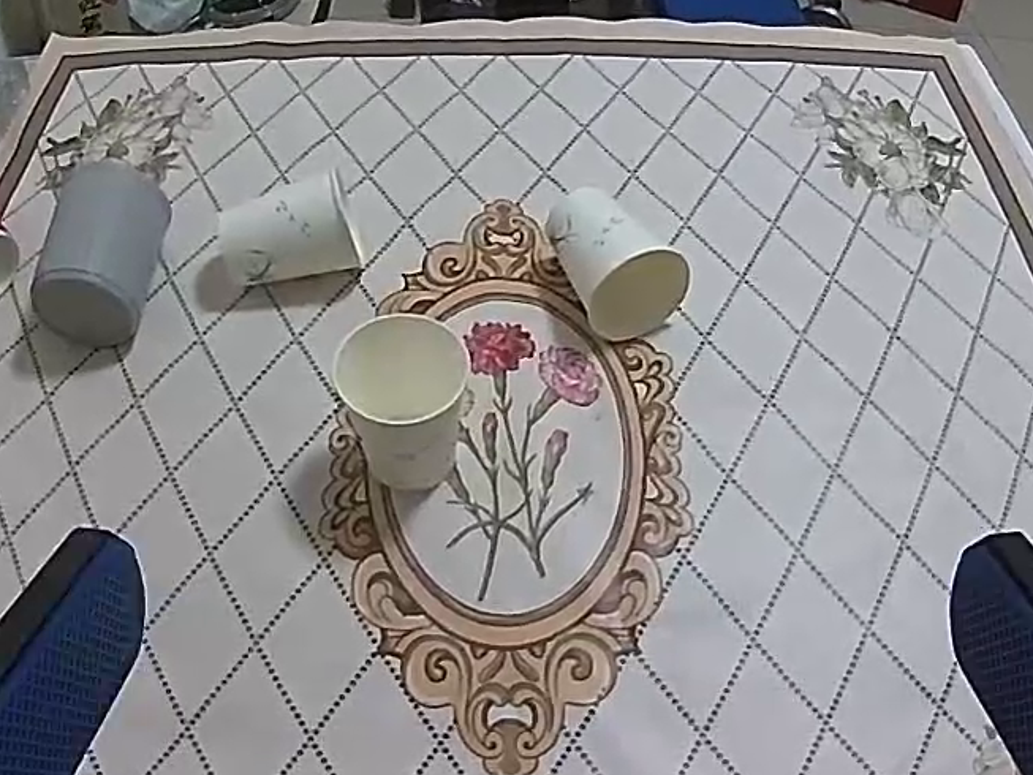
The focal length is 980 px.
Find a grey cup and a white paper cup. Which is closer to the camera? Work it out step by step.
Grey cup: pixel (108, 217), depth ≈ 59.5 cm
White paper cup: pixel (397, 367), depth ≈ 51.4 cm
Compare the depths: 51.4 < 59.5
Answer: white paper cup
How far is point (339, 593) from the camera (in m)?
0.504
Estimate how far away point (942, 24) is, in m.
2.262
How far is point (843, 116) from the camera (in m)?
0.803
